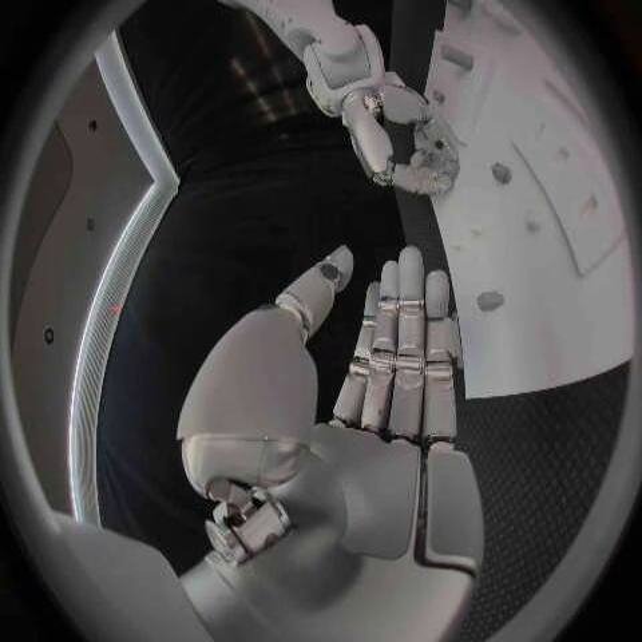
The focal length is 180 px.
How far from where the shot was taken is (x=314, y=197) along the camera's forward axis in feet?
3.077

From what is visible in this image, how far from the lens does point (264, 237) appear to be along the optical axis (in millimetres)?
878

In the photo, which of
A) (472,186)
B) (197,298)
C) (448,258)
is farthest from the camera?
(197,298)

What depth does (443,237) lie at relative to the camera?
0.245 meters

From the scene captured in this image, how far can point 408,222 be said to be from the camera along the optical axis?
1.291 ft

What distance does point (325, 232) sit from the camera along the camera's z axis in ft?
2.775

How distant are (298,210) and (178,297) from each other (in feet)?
2.441

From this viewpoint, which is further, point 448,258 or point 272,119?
point 272,119

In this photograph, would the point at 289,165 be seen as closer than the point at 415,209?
No

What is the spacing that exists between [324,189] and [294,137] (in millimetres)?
577

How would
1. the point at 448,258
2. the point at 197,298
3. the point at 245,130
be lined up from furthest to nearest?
the point at 245,130, the point at 197,298, the point at 448,258

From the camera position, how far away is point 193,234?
37.01 inches

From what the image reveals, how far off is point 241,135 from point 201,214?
0.589 m

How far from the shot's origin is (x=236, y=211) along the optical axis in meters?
0.977

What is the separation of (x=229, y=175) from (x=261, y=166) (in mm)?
269

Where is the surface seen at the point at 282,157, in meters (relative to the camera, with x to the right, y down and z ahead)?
(-0.305, -0.957, 1.110)

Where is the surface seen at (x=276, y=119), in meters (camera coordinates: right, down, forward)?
(-0.345, -1.146, 0.968)

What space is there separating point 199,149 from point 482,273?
176.5 centimetres

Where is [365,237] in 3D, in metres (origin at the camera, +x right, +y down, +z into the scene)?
(0.194, -0.314, 0.813)

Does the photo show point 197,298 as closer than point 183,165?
Yes

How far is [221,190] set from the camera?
1.071 m

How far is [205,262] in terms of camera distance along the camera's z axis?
846 mm

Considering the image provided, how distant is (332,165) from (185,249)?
1.027 meters
